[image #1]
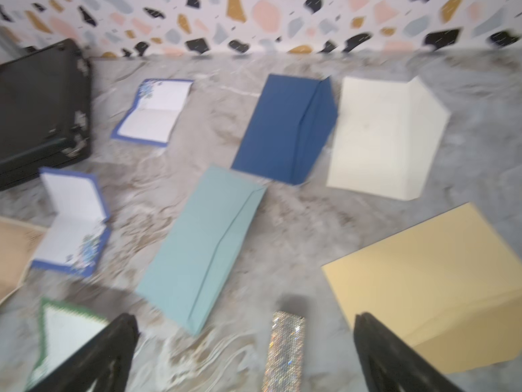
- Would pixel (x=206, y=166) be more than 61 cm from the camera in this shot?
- no
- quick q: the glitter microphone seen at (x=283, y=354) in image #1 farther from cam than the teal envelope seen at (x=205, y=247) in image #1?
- no
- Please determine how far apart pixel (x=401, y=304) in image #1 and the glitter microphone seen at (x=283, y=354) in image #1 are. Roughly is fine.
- 16 cm
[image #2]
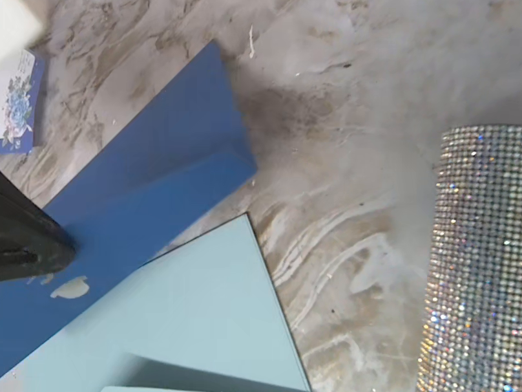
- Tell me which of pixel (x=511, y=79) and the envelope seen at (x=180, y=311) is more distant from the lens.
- the envelope seen at (x=180, y=311)
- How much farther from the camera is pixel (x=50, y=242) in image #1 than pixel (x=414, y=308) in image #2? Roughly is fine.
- 14 cm
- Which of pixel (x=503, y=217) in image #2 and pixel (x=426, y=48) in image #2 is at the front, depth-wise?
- pixel (x=503, y=217) in image #2
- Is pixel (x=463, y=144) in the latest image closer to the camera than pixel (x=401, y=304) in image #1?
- yes
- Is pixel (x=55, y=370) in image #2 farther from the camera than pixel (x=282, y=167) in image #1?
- no
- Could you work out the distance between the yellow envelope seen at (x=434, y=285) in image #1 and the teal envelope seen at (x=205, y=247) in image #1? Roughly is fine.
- 30 cm
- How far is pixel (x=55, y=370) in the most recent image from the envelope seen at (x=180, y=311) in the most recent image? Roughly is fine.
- 12 cm
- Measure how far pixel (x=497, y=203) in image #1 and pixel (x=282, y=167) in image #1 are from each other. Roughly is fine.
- 29 cm
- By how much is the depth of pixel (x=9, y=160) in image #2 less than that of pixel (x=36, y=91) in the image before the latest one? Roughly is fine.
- 9 cm
